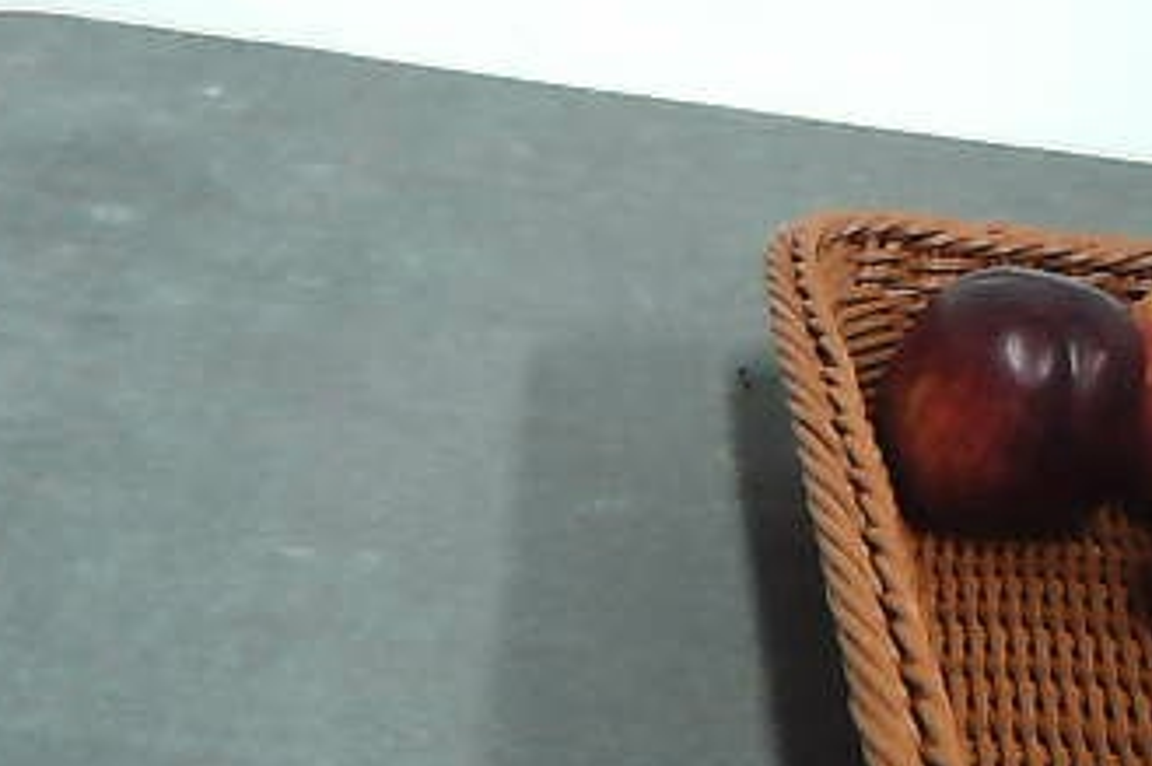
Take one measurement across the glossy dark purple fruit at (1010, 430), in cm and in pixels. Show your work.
Real span ≈ 6.3 cm
Edges: (1010, 271), (1010, 533)
Span in pixels = 533 − 271 = 262 px
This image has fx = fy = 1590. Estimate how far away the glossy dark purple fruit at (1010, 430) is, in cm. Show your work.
Distance = focal length × real span / span in pixels = 1590 × 6.3 / 262 = 38.2 cm
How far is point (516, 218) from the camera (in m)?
0.566
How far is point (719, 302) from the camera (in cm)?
52.7
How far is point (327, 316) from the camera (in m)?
0.479
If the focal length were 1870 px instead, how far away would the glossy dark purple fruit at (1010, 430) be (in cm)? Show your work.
Distance = focal length × real span / span in pixels = 1870 × 6.3 / 262 = 45.0 cm
